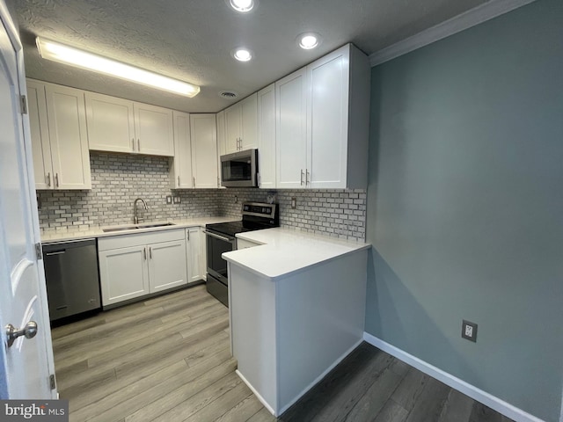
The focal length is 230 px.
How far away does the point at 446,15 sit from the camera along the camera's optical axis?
1433 millimetres

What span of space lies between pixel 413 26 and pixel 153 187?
11.4ft

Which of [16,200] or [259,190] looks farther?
[259,190]

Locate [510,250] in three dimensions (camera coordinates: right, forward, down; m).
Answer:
(1.39, 1.38, 0.24)

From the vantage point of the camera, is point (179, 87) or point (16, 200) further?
point (179, 87)

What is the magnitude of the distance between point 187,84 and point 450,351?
3.27m

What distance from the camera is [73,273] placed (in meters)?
2.36

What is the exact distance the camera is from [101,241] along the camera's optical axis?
2.51m

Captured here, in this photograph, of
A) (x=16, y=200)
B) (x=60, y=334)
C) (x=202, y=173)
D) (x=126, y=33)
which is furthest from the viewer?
(x=202, y=173)

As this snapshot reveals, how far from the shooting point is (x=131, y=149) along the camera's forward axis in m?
2.88

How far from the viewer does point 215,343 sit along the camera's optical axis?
2.09 metres

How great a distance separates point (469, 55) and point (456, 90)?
20cm

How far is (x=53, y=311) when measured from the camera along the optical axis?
2.28 meters

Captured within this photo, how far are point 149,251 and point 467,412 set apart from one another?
3.24 meters

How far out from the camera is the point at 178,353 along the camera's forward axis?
6.44 feet

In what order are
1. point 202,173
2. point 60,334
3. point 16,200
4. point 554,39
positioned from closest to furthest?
1. point 16,200
2. point 554,39
3. point 60,334
4. point 202,173

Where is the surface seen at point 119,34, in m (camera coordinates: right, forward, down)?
(-1.13, 1.58, -1.23)

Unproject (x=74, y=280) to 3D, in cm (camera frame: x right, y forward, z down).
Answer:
(-216, 237, 73)

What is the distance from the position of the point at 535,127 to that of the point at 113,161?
4.08 meters

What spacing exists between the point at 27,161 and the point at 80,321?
2.09 meters

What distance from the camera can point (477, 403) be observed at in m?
1.51

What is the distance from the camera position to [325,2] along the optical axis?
130cm

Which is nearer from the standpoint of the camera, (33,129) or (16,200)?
(16,200)
